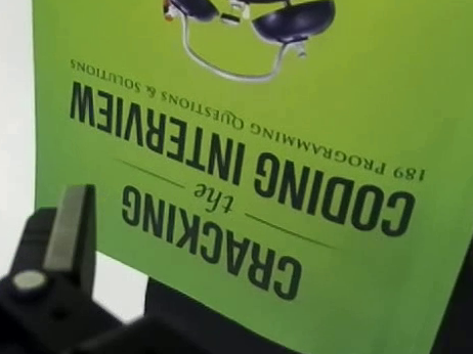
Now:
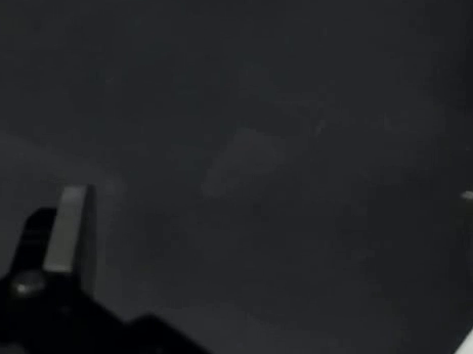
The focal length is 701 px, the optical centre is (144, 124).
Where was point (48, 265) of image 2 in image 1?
on the gripper
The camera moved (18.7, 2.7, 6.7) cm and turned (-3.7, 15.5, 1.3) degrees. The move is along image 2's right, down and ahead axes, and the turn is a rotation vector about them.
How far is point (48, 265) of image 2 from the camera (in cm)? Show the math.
In image 1: it moves with the camera, so can't triangulate
Depth by eye ≈ 12.0 cm
